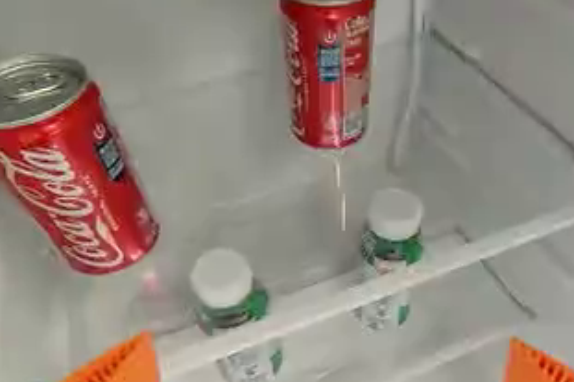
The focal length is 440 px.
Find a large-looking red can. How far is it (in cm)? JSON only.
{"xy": [327, 0], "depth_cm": 24.2}
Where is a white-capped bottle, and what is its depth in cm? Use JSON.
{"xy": [229, 296], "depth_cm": 28.8}
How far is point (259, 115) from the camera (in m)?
0.432
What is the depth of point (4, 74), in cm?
19.4
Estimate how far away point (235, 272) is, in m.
0.292
